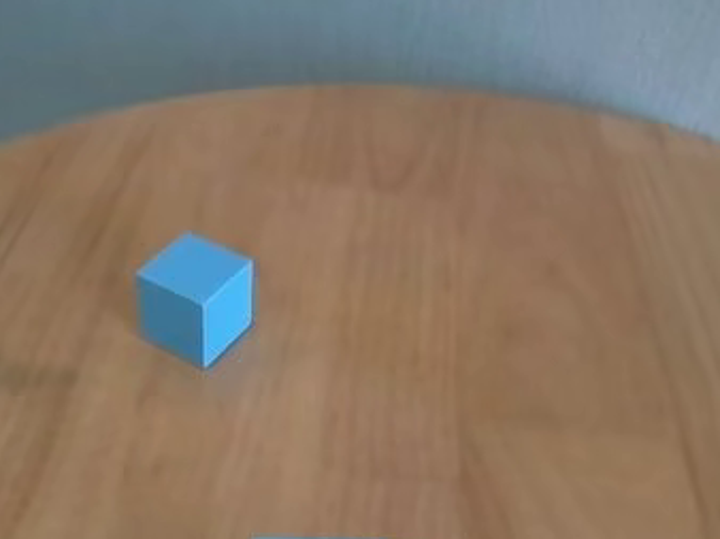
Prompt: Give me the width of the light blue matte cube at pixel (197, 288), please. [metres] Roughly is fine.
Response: 0.05 metres.

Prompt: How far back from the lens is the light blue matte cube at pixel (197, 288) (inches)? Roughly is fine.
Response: 11 inches.

